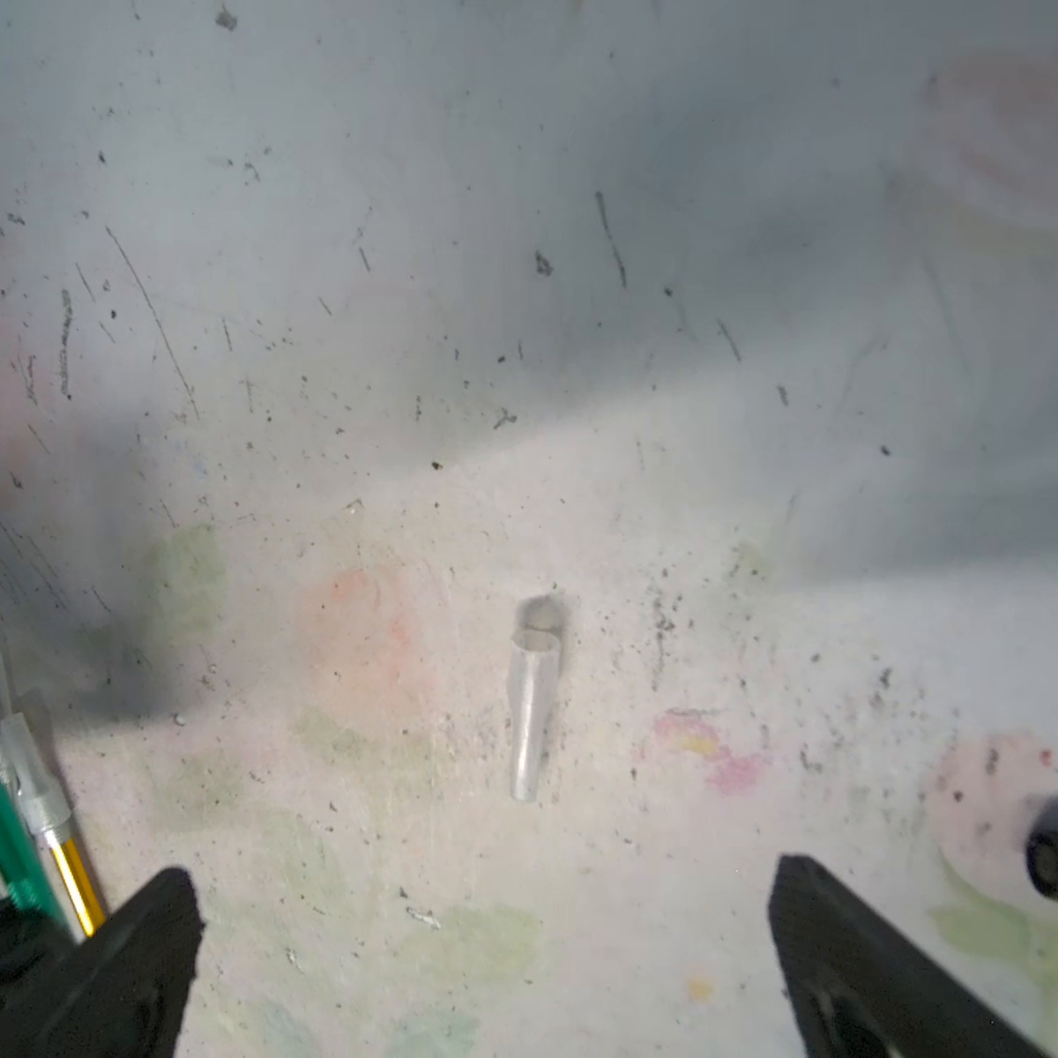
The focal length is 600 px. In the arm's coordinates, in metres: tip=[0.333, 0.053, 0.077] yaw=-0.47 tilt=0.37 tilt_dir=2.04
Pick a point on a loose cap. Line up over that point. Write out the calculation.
Loose cap: pixel (532, 705)
Spot straight below the gripper: (549, 694)
Offset right in the image ≈ -0.005 m
Offset up in the image ≈ -0.004 m
Image right, in the arm's axes = (cos(yaw), sin(yaw)) = (cos(-0.47), sin(-0.47)) = (0.892, -0.453)
Image up, in the arm's axes = (-sin(yaw), cos(yaw)) = (0.453, 0.892)
Move = offset right × image right + offset up × image up = -0.005 × (0.892, -0.453) + (-0.004) × (0.453, 0.892) = (-0.006, -0.001) m
Target = tip + move = (0.333, 0.053) + (-0.006, -0.001) = (0.327, 0.052) m
Length of the move = √((-0.006)² + (-0.001)²) = 0.006 m
Lined up already (within 0.02 m)? 0.006 < 0.02, so yes
